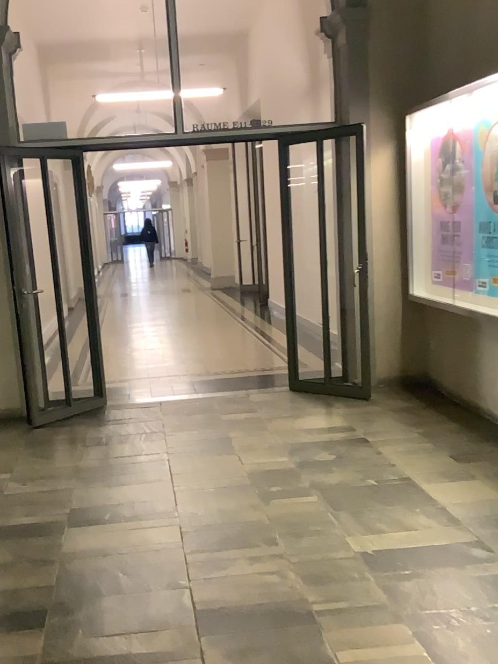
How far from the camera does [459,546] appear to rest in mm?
3822

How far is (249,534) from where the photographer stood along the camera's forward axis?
4.06 meters

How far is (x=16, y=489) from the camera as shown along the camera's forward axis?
4.85 meters

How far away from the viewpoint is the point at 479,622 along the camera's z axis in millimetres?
3095

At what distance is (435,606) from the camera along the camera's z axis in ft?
10.6

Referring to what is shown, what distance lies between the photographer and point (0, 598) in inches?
137

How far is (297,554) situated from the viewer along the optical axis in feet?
12.5

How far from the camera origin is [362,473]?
4.92m

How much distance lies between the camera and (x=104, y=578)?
11.9ft
